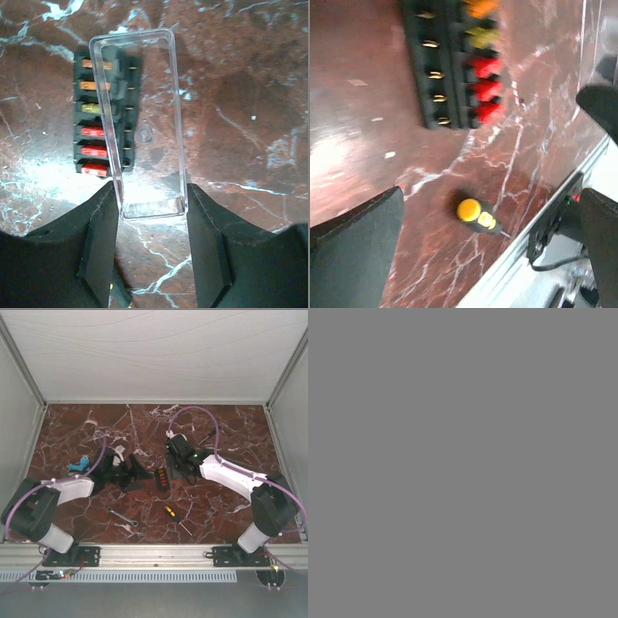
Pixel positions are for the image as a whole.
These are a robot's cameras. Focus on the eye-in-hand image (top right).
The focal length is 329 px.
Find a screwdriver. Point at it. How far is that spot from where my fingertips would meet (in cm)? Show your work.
Where the fingertips would meet: pixel (478, 191), depth: about 15.0 cm
Screwdriver: pixel (472, 213), depth: about 25.2 cm
Forward = object depth - fingertip depth = 25.2 - 15.0 = 10.2 cm
Right of the fingertips: about -0.9 cm
Down from the fingertips: about 3.0 cm
Total distance = sqrt(forward^2 + right^2 + down^2) = sqrt(10.2^2 + (-0.9)^2 + 3.0^2) = 10.7 cm
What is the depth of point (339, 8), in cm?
13.6
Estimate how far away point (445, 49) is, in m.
0.16
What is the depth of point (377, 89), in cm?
16.6
